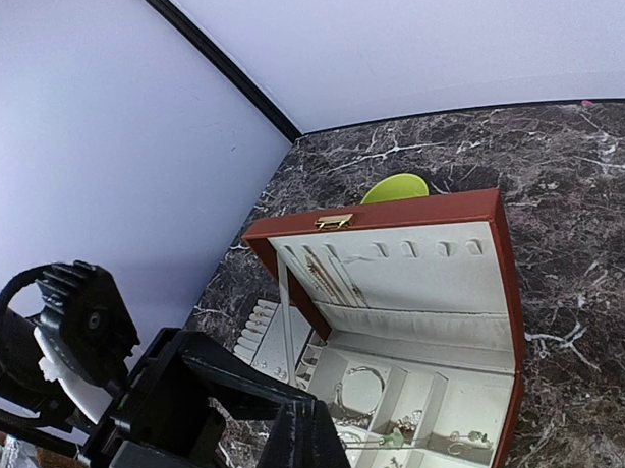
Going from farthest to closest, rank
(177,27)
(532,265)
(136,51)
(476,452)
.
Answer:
(177,27), (136,51), (532,265), (476,452)

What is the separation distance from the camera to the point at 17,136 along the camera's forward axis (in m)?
0.511

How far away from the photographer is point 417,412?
0.333 meters

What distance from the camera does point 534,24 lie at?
1.229 ft

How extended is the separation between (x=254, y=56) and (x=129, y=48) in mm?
300

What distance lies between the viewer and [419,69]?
1.865 feet

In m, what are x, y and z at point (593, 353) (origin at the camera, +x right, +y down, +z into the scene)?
(0.278, 0.116, 0.252)

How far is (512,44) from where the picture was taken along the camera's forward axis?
424 mm

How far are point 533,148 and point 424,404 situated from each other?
381 mm

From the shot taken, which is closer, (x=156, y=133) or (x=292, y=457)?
(x=292, y=457)

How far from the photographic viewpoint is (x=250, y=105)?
2.876ft

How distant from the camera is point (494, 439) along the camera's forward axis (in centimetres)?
26.7

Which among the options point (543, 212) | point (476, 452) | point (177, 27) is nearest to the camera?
point (476, 452)

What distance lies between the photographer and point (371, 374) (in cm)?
39.9

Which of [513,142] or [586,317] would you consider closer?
[586,317]

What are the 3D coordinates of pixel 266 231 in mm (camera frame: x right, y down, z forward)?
(-42, -2, 315)

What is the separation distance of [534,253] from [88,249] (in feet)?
2.590

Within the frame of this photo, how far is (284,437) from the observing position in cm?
7.2

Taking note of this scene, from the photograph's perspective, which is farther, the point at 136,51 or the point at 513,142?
the point at 136,51

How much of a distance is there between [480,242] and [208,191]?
2.348ft

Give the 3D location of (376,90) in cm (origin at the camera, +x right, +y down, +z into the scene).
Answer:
(13.2, -29.6, 67.0)

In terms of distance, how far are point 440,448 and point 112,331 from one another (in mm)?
327

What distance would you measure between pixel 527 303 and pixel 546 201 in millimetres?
140
